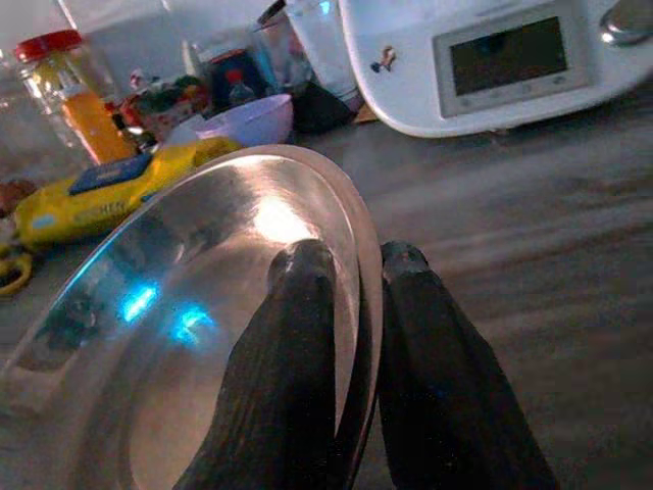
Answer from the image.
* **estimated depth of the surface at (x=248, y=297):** 16cm
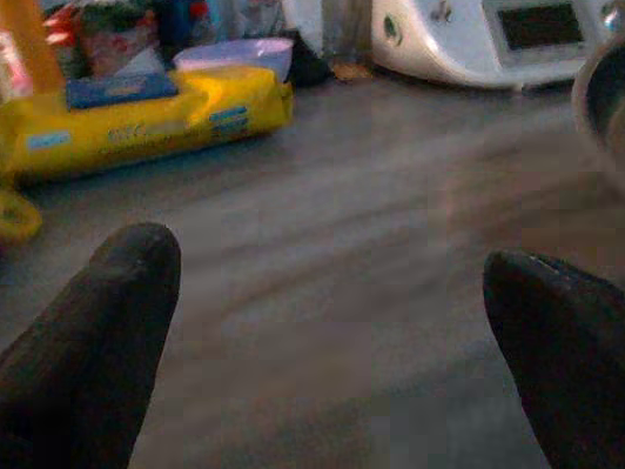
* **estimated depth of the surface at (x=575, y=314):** 7cm
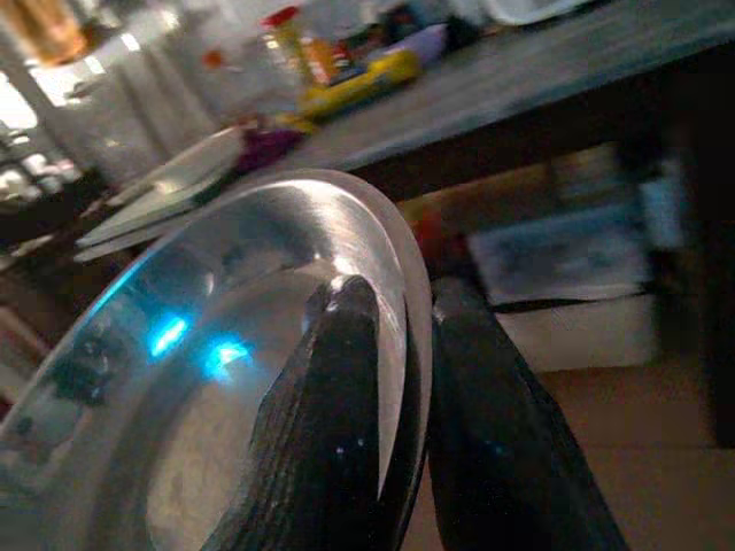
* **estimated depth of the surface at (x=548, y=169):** 106cm
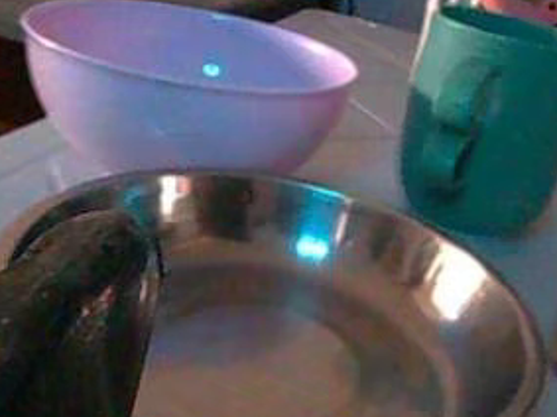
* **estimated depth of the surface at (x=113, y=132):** 32cm
